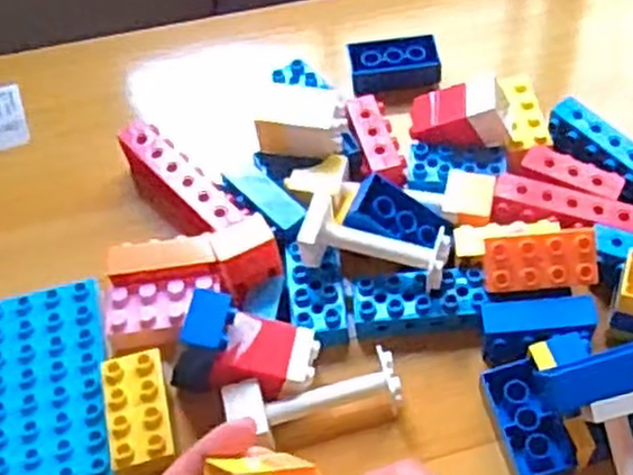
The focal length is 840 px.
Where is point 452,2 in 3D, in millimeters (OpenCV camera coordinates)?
(108, -184, 653)

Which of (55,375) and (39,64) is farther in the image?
(39,64)

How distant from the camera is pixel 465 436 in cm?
45.3

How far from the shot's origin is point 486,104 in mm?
523

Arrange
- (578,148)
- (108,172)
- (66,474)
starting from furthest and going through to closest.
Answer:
(108,172), (578,148), (66,474)

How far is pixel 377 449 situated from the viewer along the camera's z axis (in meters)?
0.456

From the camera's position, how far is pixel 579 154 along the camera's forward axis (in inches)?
20.88

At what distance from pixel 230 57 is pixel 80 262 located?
19.8 cm

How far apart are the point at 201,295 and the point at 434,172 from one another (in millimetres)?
176

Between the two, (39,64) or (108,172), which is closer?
(108,172)

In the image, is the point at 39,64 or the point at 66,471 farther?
the point at 39,64

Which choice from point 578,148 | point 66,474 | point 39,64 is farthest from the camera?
point 39,64

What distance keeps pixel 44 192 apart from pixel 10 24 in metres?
0.674

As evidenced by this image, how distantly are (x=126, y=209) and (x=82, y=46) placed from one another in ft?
0.514

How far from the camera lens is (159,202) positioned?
56.4 cm

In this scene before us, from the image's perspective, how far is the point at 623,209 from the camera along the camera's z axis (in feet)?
1.598

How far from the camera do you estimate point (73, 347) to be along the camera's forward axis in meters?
0.504

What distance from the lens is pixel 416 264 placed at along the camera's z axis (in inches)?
18.77

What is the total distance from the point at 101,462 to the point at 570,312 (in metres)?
0.265

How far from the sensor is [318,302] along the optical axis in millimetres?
491

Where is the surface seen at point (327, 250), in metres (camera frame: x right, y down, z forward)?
(0.008, 0.008, 0.503)

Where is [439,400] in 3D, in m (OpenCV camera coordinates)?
(0.070, 0.092, 0.468)

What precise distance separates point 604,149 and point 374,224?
16.1 cm
